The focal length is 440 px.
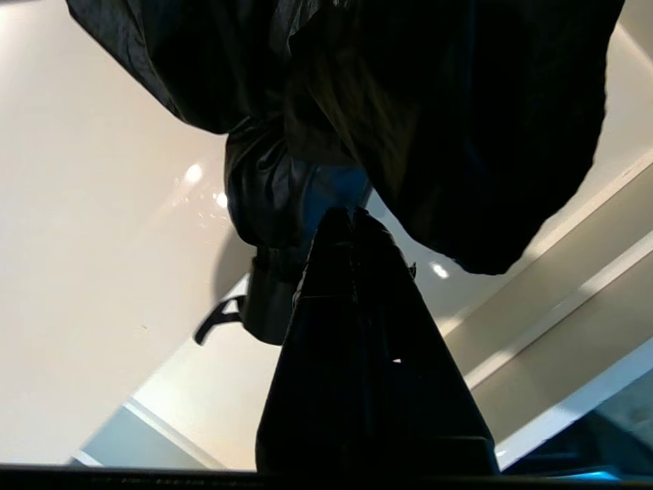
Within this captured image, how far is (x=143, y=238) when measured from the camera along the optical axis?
0.811 feet

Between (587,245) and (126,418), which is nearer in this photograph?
(587,245)

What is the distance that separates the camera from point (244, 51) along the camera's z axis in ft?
0.436

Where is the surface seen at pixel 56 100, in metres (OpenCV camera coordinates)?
(-0.145, -0.078, 0.227)

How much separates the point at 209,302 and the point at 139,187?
0.250 feet

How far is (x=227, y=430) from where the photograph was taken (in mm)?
436

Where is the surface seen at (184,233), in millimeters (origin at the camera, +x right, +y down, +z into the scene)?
(-81, -7, 245)

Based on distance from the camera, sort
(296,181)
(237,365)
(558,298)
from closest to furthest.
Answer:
1. (296,181)
2. (558,298)
3. (237,365)

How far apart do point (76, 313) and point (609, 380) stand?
1.065ft

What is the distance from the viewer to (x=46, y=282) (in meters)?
0.260

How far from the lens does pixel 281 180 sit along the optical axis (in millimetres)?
152

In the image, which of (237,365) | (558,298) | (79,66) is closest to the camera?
(79,66)

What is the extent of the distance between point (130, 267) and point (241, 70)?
0.163 m

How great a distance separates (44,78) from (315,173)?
17.8 centimetres

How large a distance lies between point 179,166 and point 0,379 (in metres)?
0.202

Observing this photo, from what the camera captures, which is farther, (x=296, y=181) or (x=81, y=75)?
(x=81, y=75)

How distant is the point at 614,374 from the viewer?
10.21 inches

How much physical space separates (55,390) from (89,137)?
173 millimetres

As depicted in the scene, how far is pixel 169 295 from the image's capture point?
256 mm

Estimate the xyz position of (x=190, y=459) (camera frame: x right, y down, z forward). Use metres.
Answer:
(-0.143, 0.223, 0.448)

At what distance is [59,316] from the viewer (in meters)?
0.267

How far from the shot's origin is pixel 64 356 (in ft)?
0.903

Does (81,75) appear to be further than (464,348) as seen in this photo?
No
